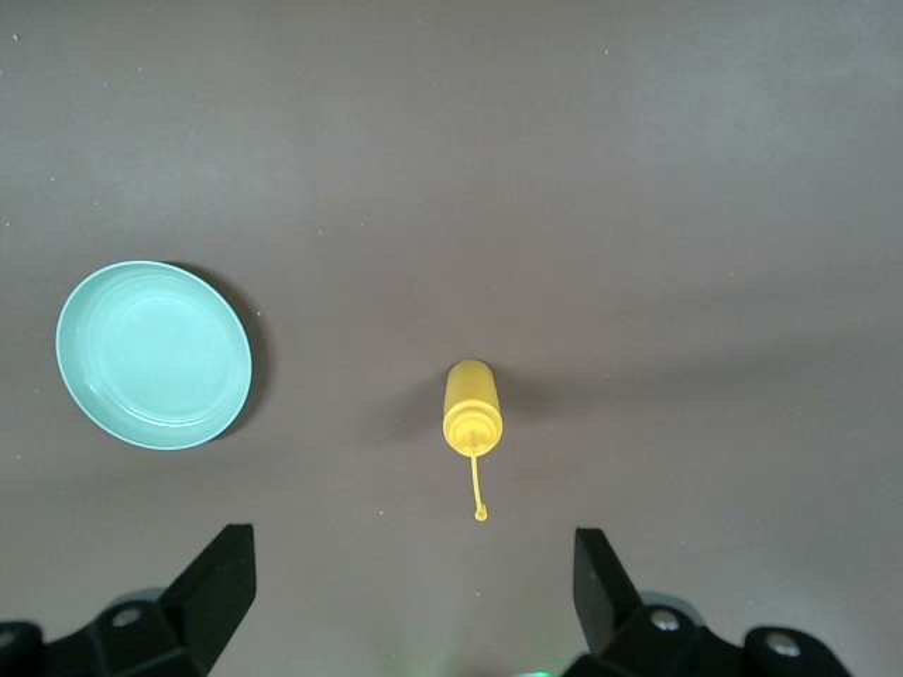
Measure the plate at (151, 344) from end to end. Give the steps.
Actual span ≈ 19.8 cm
Edge pixels: (81, 283), (225, 427)
Apparent span = √((225 − 81)² + (427 − 283)²) = 204 px
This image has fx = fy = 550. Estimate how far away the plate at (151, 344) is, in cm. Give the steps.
Depth = focal length × actual span ÷ apparent span = 550 × 19.8 ÷ 204 = 53.4 cm
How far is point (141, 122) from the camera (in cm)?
52.0
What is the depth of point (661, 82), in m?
0.502
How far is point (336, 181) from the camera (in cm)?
52.9
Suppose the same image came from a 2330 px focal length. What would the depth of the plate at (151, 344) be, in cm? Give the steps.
Depth = focal length × actual span ÷ apparent span = 2330 × 19.8 ÷ 204 = 226.1 cm
